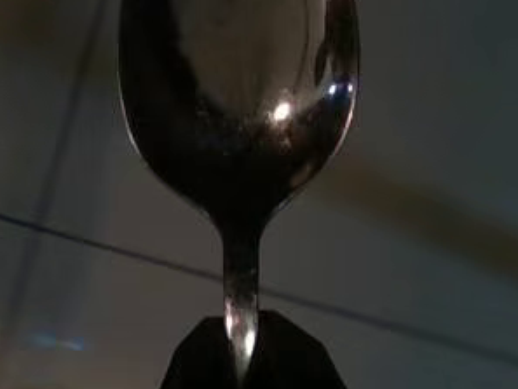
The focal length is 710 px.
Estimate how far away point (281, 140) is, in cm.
10.8
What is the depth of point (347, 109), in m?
0.111
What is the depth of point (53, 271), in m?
0.642
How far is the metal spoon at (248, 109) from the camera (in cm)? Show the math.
Real size ≈ 3.7 cm
Edge pixels: (122, 109), (353, 109)
Apparent size = 353 - 122 = 231 px
Distance from the camera = focal length × real size / apparent size = 710 × 3.7 / 231 = 11.4 cm
